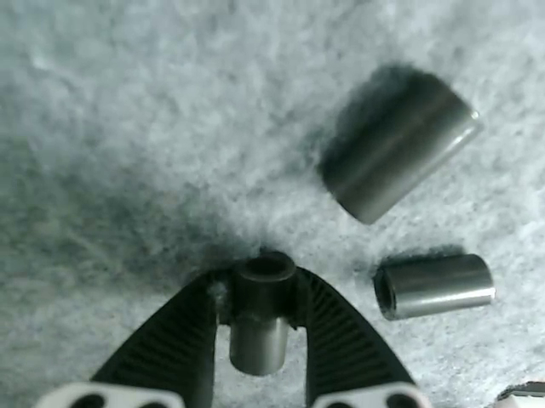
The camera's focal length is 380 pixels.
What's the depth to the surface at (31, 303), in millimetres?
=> 111 mm
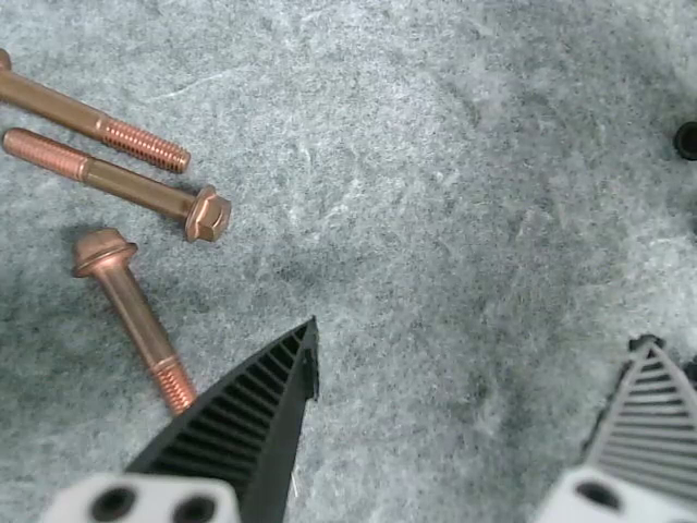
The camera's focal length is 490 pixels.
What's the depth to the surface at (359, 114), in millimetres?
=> 197 mm
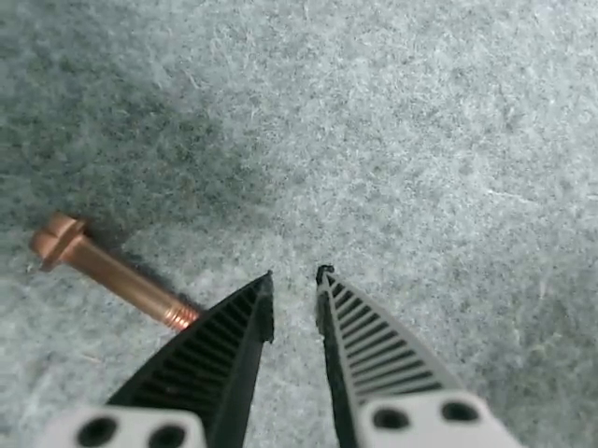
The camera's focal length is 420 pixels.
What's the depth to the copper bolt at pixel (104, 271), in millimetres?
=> 132 mm
